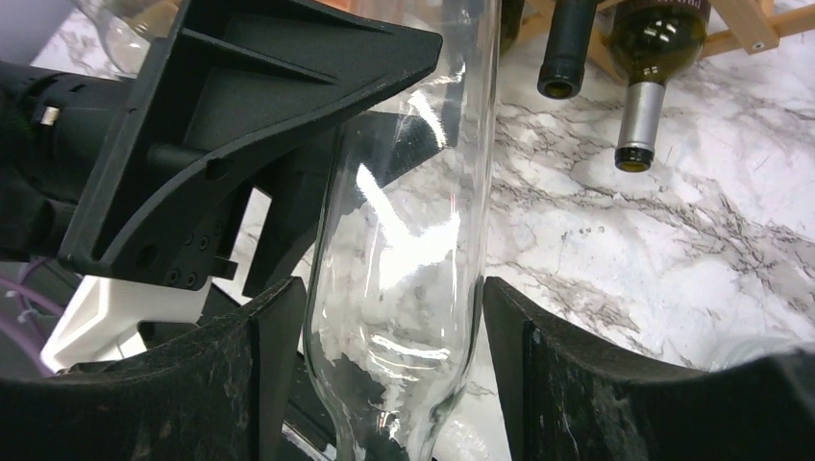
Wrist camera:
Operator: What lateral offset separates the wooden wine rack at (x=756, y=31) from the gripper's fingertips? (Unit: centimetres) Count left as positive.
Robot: -27.7
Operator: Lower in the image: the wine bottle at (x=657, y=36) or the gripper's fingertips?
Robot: the gripper's fingertips
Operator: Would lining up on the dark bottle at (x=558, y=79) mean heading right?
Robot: yes
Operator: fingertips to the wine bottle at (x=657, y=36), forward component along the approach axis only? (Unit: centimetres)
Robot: 25.4
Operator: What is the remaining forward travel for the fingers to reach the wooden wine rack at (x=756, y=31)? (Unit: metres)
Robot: 0.246
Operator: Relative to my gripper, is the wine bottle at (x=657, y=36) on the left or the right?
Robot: right
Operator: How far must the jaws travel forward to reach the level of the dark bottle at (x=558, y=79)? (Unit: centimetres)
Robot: 17.4
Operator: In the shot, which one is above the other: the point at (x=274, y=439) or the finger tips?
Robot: the finger tips
